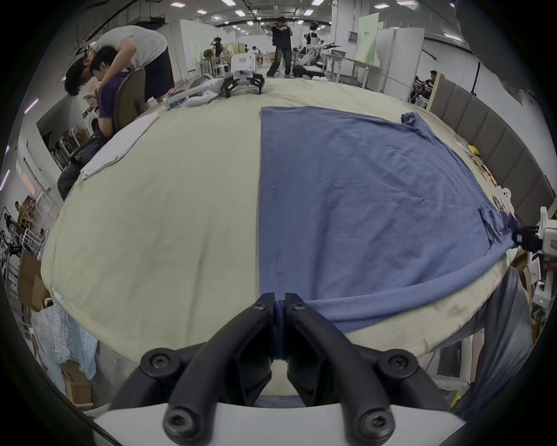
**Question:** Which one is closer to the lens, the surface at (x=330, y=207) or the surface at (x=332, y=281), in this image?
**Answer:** Going with the surface at (x=332, y=281).

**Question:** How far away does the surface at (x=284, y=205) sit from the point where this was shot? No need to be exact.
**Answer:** I'd say 0.19 m.

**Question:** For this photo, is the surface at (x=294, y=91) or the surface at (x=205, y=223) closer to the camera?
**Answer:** The surface at (x=205, y=223) is nearer the lens.

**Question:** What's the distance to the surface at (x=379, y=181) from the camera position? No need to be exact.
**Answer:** Somewhere near 0.22 m.

